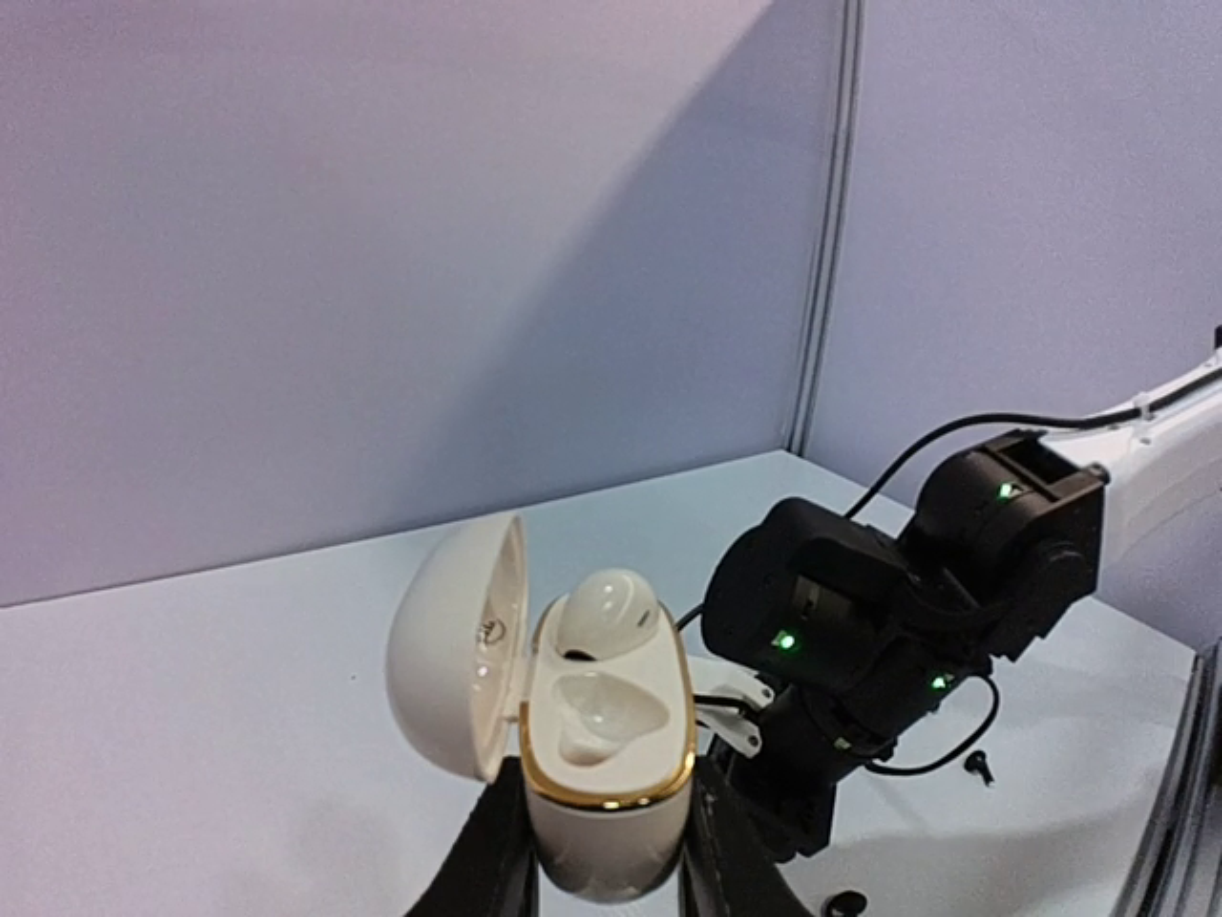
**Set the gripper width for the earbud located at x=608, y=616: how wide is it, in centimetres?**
Around 1.5 cm, I'd say.

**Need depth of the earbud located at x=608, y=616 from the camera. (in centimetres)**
I'd estimate 9.3 cm.

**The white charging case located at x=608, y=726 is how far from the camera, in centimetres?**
The white charging case located at x=608, y=726 sits about 7.9 cm away.

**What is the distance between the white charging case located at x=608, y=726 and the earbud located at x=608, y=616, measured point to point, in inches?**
Around 0.7 in, point to point.

